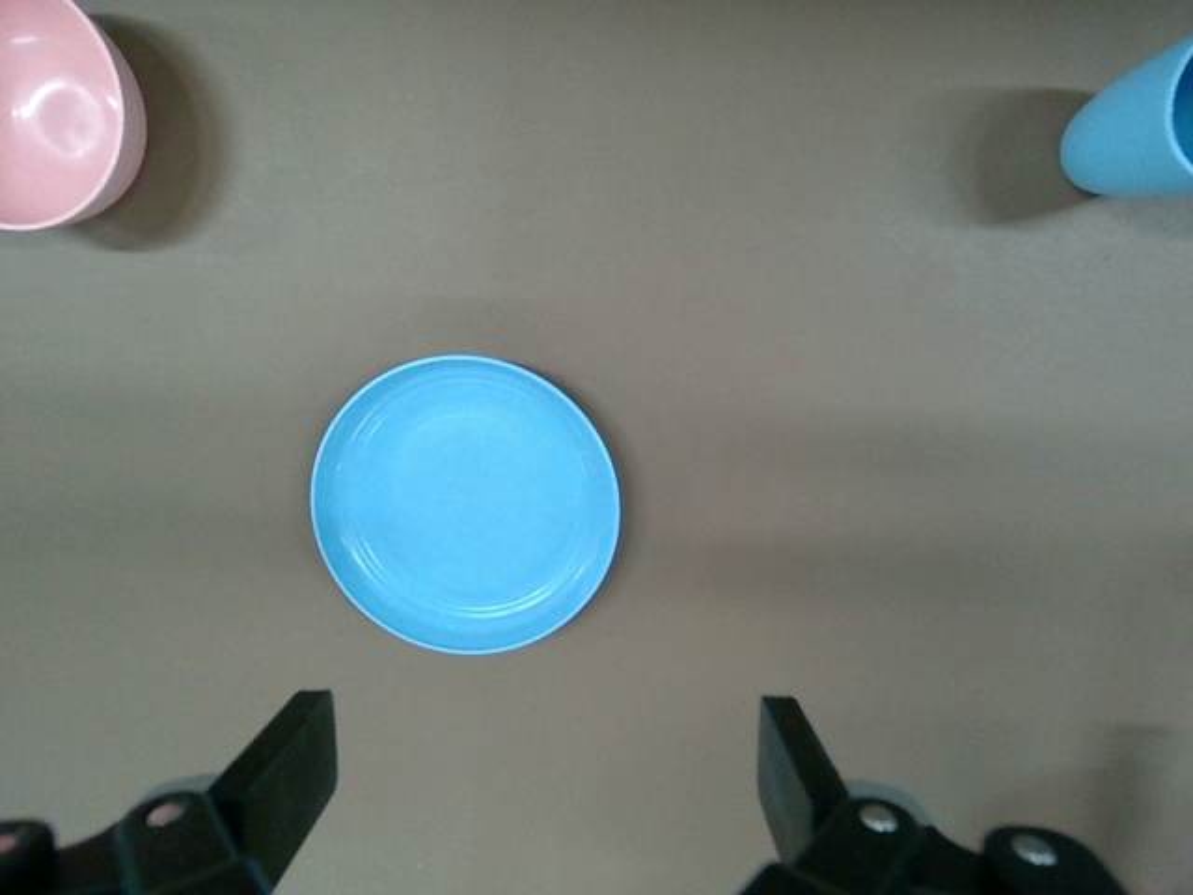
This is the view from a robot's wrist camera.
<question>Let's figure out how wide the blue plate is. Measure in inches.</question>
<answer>7.8</answer>
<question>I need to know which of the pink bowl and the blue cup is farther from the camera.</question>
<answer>pink bowl</answer>
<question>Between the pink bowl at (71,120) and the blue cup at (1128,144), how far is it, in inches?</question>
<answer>23.5</answer>
